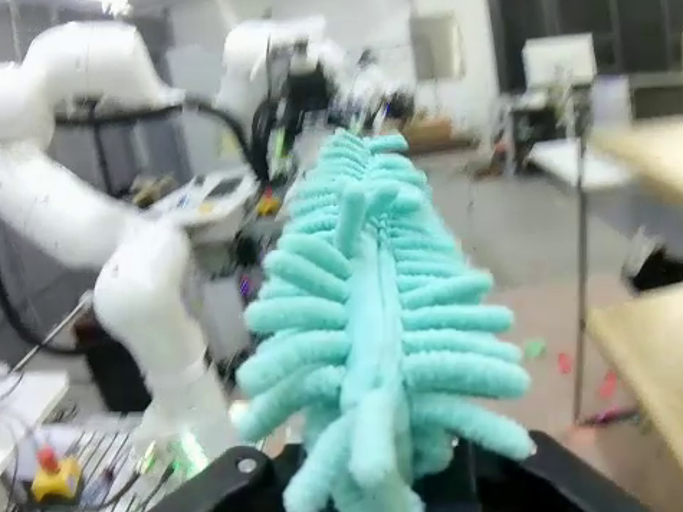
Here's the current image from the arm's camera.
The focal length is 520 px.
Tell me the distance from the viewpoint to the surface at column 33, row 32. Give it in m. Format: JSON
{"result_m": 3.21}
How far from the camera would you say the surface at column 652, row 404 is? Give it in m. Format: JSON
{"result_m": 0.34}
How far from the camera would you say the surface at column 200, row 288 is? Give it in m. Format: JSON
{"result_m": 2.39}
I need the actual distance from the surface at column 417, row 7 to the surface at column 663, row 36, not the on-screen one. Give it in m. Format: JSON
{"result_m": 3.78}
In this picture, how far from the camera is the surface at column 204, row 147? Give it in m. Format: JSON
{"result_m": 3.85}
